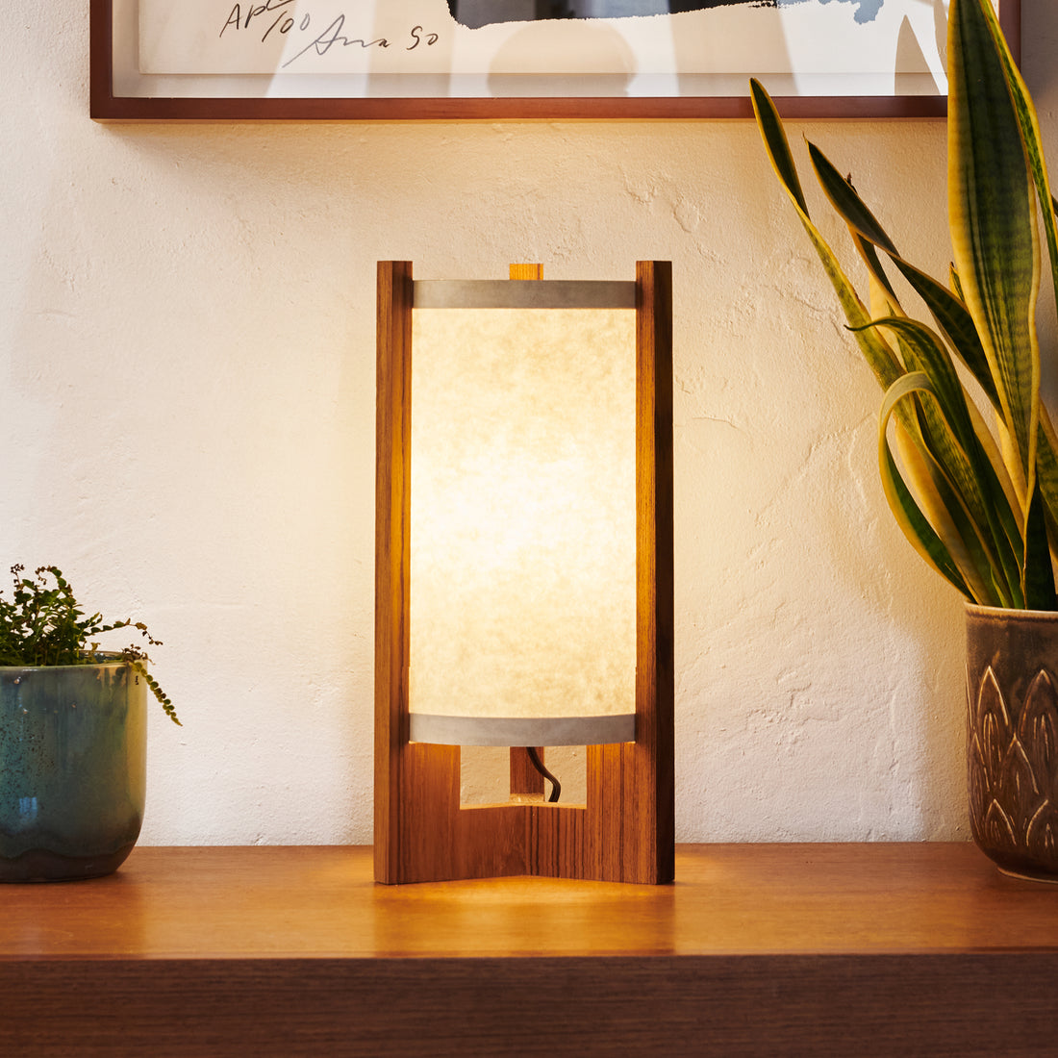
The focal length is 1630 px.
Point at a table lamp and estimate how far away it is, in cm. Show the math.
Position in the image: (522, 570)
Edge pixels: (522, 870), (527, 265)
Apparent size = √((527 - 522)² + (870 - 265)²) = 605 px
True size ≈ 35.2 cm
Distance from the camera = focal length · true size / apparent size = 1630 · 35.2 / 605 = 94.8 cm
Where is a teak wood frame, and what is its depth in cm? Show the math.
Position in the image: (612, 769)
Edge pixels: (522, 870), (536, 274)
Apparent size = √((536 - 522)² + (870 - 274)²) = 596 px
True size ≈ 34.9 cm
Distance from the camera = focal length · true size / apparent size = 1630 · 34.9 / 596 = 95.4 cm
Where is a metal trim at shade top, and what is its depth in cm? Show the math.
Position in the image: (521, 730)
Edge pixels: (410, 730), (634, 730)
Apparent size = 634 - 410 = 224 px
True size ≈ 12.9 cm
Distance from the camera = focal length · true size / apparent size = 1630 · 12.9 / 224 = 93.9 cm
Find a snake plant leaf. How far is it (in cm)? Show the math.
Position in the image: (822, 249)
Edge pixels: (750, 82), (890, 384)
Apparent size = √((890 - 750)² + (384 - 82)²) = 333 px
True size ≈ 20.1 cm
Distance from the camera = focal length · true size / apparent size = 1630 · 20.1 / 333 = 98.4 cm
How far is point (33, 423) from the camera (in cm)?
106.6
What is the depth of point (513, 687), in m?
0.939
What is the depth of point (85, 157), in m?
1.070
